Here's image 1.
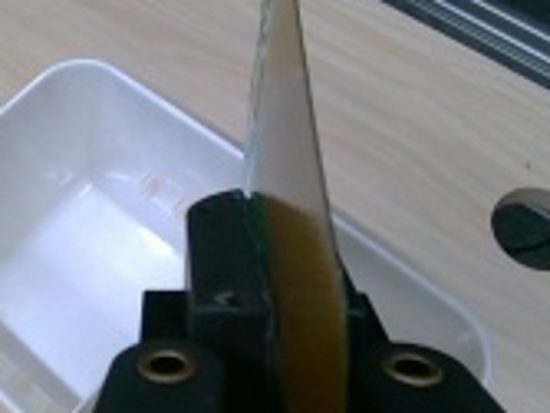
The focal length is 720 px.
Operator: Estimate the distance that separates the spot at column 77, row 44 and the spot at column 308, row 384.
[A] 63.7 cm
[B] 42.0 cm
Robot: [B]
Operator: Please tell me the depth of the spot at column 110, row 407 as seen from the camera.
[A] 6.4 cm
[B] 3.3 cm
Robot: [A]
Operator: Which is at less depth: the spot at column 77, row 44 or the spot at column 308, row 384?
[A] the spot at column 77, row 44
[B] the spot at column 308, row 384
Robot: [B]
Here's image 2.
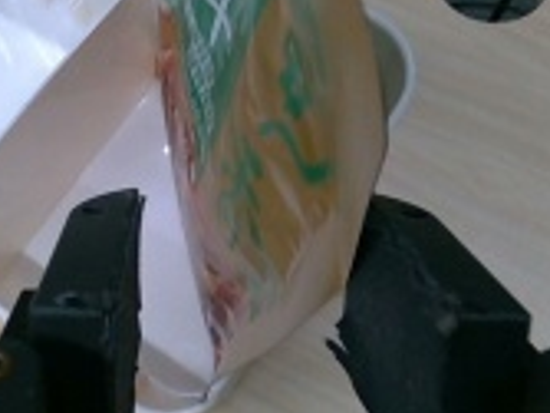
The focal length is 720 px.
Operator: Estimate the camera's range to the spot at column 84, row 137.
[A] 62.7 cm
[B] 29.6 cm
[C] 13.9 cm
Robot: [B]
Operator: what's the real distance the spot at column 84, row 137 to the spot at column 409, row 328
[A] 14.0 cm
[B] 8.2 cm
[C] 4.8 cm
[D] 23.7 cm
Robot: [D]
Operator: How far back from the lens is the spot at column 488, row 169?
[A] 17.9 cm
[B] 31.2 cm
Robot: [B]
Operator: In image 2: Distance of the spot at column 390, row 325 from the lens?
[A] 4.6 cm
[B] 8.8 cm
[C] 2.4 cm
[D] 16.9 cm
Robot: [B]
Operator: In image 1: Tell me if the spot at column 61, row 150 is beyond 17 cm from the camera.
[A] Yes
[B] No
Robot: [A]
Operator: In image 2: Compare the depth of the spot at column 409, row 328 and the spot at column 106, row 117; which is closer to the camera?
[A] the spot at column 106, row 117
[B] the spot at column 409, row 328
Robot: [B]
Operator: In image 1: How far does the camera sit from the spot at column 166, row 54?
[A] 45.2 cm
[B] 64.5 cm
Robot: [A]
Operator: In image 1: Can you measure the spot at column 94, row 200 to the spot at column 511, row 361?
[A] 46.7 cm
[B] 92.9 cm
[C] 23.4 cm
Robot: [C]
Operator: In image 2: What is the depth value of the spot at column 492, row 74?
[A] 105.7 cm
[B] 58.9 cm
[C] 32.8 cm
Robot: [C]
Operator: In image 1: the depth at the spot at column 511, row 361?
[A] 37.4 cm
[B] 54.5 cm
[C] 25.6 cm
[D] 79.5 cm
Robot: [A]
